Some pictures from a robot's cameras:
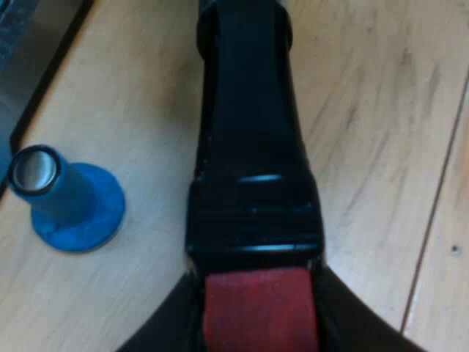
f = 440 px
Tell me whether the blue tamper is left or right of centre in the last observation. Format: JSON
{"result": "left"}
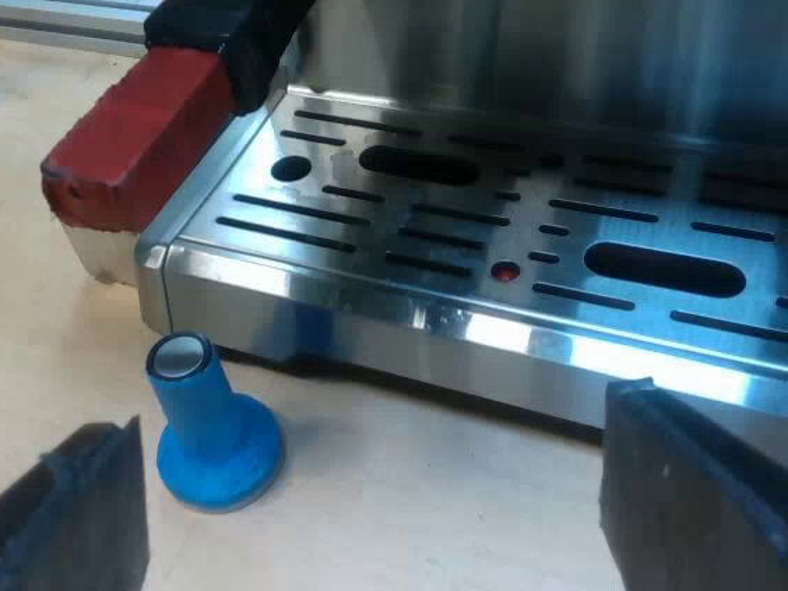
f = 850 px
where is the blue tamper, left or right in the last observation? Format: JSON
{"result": "left"}
